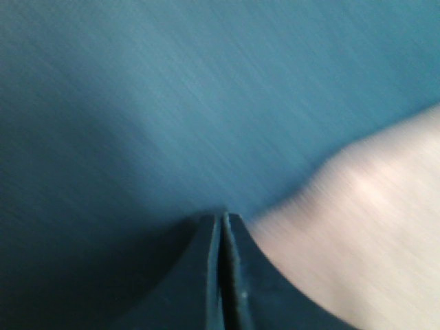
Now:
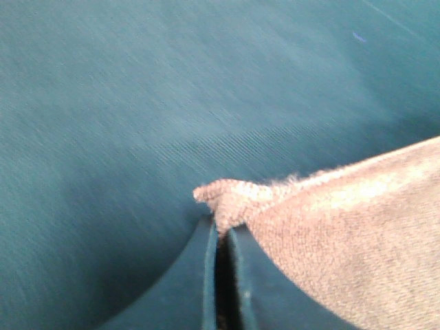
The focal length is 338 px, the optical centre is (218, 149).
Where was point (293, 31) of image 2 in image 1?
out of view
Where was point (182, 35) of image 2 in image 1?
out of view
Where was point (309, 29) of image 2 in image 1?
out of view
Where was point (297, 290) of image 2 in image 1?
on the gripper
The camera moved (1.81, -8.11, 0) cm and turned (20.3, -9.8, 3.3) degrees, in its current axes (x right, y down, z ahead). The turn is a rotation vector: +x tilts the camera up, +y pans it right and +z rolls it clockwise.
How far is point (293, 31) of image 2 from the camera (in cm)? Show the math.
In image 1: out of view, so can't triangulate
Depth by eye ≈ 28.9 cm
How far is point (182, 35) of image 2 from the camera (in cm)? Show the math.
In image 1: out of view, so can't triangulate
Depth by eye ≈ 25.3 cm
